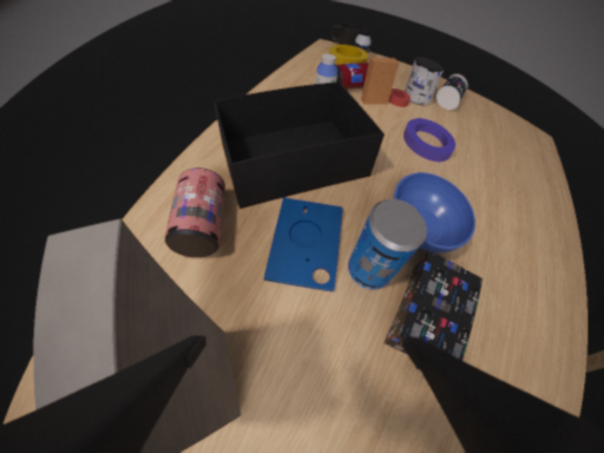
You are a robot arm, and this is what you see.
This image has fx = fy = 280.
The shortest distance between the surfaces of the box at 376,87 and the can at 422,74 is 71mm.
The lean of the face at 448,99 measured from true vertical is 0°.
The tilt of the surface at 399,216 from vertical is 90°.
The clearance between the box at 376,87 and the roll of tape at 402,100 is 9mm.
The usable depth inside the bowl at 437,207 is 49mm.
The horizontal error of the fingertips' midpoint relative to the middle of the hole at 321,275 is 132mm.
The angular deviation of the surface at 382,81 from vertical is 0°.
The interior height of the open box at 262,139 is 94mm.
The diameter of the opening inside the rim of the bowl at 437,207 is 131mm.
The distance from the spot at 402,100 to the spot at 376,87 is 79mm.
